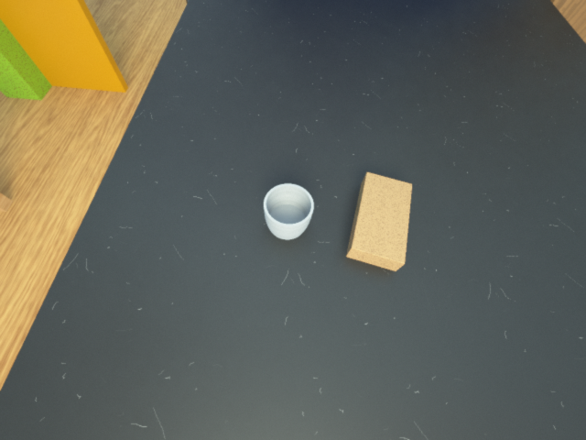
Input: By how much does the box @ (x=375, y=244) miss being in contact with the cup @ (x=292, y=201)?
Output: roughly 2.6 inches
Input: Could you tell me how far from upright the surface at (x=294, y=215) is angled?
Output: roughly 90°
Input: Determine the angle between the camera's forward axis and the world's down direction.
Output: roughly 29°
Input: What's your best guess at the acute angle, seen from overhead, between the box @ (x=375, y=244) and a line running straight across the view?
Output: roughly 74°
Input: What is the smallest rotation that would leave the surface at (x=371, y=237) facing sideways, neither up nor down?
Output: roughly 90°
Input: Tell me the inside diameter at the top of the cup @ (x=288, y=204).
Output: roughly 2.5 inches
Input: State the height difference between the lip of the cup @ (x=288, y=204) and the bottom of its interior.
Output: roughly 1.8 inches
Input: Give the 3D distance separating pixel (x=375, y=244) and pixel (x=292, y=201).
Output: roughly 5.5 inches
